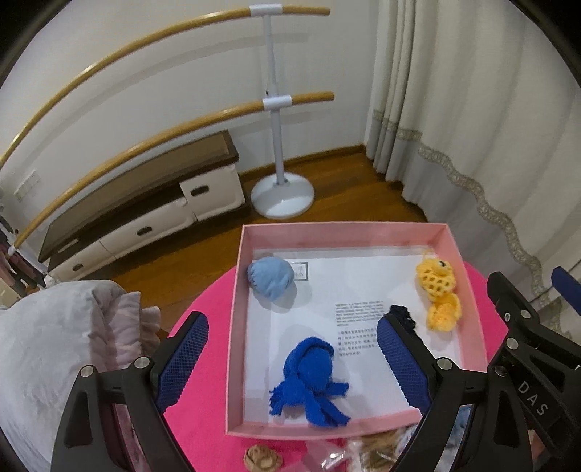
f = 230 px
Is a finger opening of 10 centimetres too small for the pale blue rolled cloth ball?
no
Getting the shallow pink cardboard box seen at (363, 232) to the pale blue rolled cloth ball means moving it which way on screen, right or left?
left
